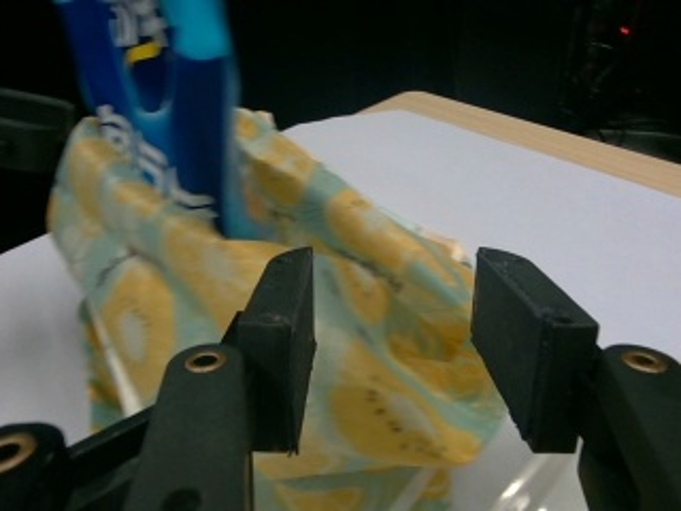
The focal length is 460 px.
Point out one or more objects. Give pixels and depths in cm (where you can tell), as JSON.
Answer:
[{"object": "cloth", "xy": [373, 352]}, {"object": "pouch", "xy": [286, 311], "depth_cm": 7.4}]

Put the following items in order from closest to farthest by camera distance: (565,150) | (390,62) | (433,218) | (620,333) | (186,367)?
(186,367) < (620,333) < (433,218) < (565,150) < (390,62)

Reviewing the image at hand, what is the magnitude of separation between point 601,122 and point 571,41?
0.487 m

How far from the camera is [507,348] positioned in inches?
3.28

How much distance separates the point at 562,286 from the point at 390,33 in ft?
4.449

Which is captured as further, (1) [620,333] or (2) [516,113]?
(2) [516,113]

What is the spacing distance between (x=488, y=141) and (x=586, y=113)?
1.458 meters

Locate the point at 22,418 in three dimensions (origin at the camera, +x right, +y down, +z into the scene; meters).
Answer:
(-0.192, 0.098, 0.283)

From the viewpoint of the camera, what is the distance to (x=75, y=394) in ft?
0.954

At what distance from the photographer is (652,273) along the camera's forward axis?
1.013 feet

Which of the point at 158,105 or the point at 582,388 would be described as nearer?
the point at 582,388

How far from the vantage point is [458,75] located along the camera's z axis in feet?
5.200

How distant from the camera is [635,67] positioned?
1.712 meters

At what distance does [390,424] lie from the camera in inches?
5.74

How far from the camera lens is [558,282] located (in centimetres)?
31.4

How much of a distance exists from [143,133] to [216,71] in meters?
0.074

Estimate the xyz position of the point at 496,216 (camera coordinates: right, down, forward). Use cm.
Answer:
(13.0, -3.2, 37.8)

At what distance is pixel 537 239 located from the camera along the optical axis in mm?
350
